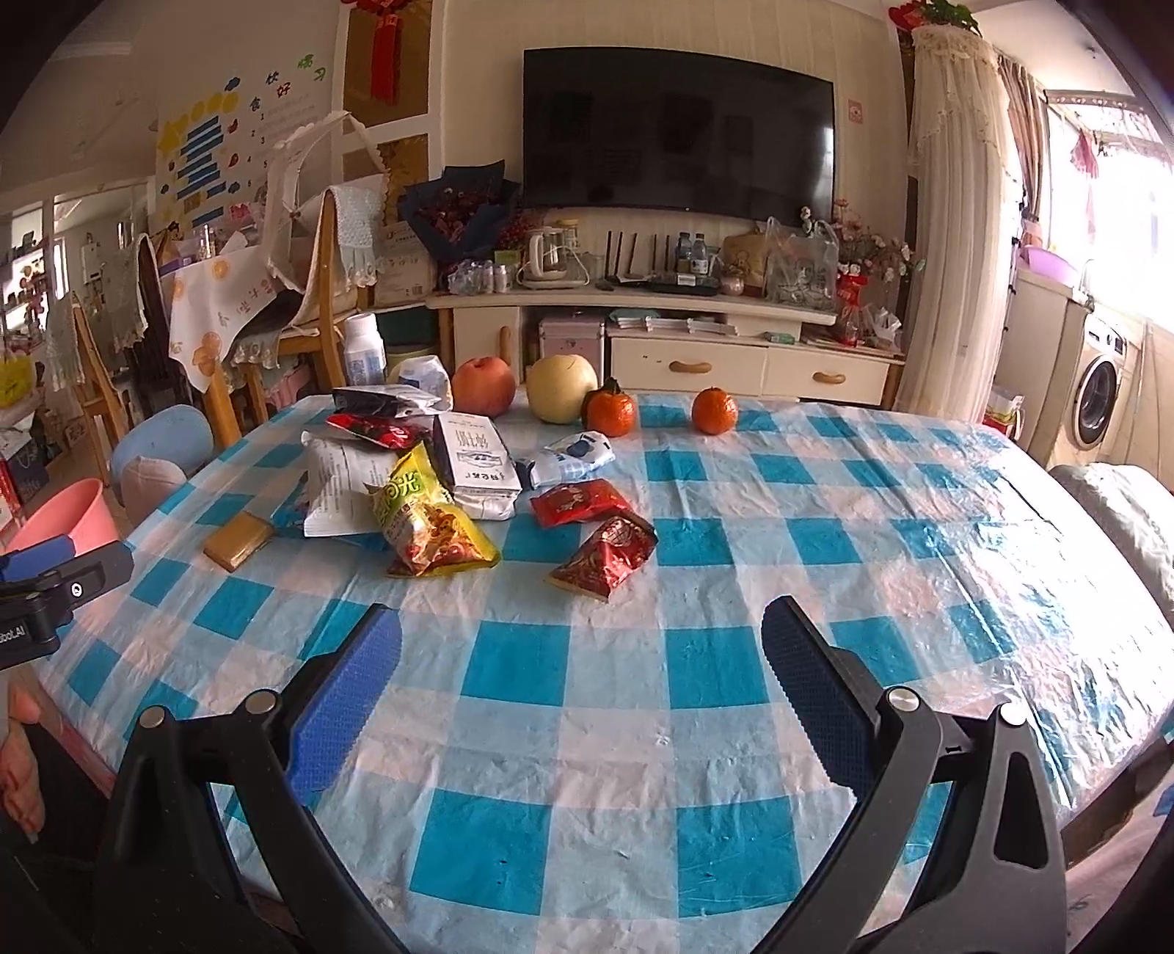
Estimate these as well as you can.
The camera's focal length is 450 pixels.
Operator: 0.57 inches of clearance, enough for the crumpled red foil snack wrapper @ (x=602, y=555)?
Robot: no
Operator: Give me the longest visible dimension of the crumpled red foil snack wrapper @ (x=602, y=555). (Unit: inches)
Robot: Somewhere around 2.6 inches.
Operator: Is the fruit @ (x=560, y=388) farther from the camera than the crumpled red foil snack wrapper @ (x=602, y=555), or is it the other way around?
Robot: The fruit is farther.
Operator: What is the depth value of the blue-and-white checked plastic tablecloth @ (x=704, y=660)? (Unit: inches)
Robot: It's 9.2 inches away.
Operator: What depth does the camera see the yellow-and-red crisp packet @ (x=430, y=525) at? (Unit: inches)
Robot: Looks like 11.3 inches.
